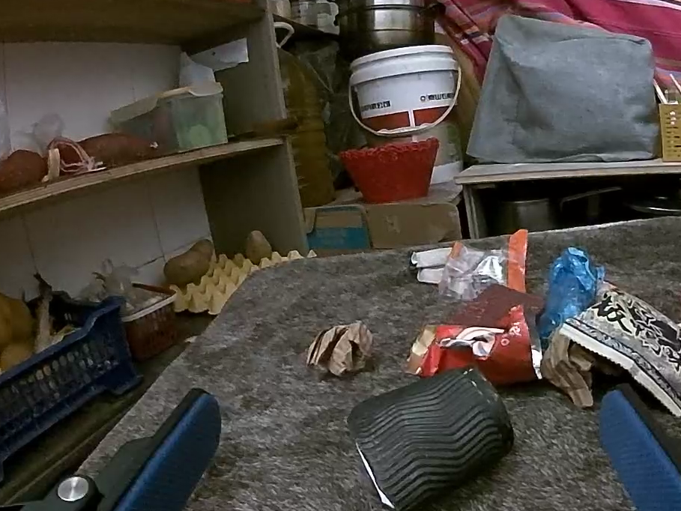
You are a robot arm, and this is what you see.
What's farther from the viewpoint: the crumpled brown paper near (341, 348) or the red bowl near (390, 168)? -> the red bowl
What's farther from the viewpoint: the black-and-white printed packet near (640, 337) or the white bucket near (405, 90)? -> the white bucket
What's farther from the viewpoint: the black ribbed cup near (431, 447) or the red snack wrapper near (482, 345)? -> the red snack wrapper
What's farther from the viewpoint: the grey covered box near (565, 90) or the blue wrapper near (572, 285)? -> the grey covered box
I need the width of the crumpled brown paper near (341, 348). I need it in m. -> roughly 0.054 meters
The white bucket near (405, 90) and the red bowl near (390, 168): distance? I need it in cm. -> roughly 27.6 centimeters
